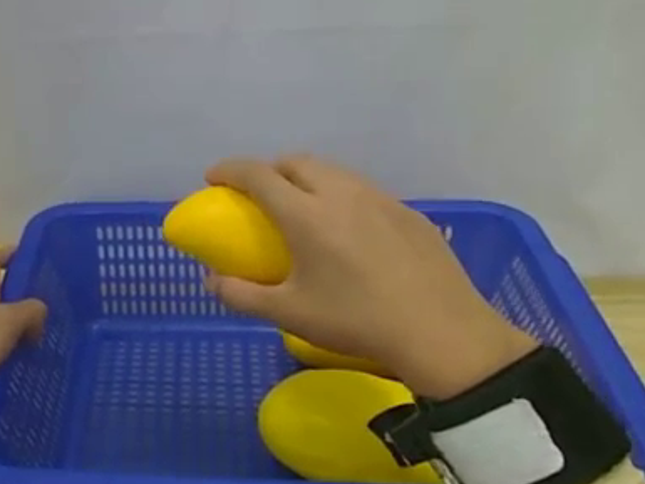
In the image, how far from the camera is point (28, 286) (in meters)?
0.547

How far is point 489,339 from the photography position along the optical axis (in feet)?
1.303

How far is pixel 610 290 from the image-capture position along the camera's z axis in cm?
74.3

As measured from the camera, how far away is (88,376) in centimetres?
60.3

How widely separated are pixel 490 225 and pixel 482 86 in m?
0.115

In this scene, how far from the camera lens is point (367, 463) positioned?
1.628ft

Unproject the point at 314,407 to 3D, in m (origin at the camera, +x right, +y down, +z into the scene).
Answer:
(-0.007, 0.102, 0.512)

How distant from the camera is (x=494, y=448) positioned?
37.8 cm

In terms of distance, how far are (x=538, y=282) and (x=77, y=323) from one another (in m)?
0.310

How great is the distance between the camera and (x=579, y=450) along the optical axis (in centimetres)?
38.0

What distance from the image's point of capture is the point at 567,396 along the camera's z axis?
38.7cm

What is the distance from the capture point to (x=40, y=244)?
1.876ft

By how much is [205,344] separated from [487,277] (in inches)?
7.94

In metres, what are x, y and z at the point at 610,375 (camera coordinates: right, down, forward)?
(0.142, 0.074, 0.515)

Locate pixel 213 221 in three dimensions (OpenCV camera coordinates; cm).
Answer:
(-5.7, -1.1, 45.7)
